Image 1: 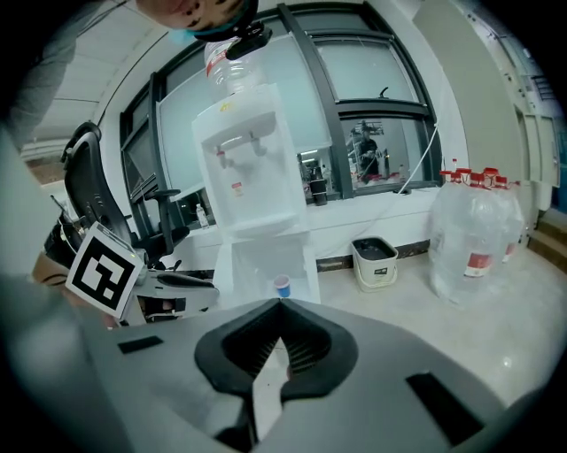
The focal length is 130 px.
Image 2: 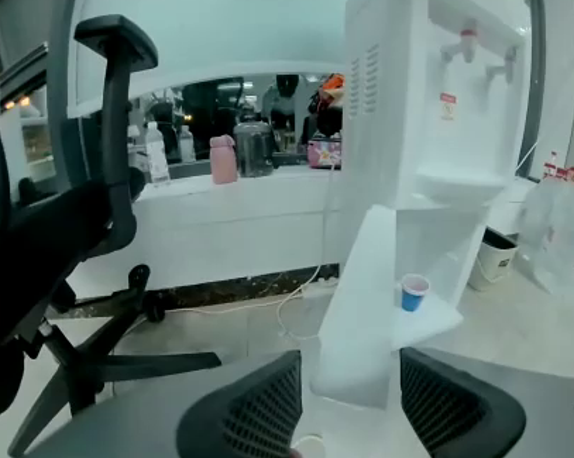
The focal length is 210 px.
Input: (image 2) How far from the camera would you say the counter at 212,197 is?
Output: about 22.7 inches
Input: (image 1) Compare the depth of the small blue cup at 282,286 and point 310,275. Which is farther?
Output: the small blue cup at 282,286
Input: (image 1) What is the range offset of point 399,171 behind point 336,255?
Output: about 7.4 inches
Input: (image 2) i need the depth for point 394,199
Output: about 11.0 inches
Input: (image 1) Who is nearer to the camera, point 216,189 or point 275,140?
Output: point 275,140
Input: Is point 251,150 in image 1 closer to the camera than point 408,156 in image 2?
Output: no
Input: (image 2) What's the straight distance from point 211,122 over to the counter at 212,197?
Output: about 19.3 inches
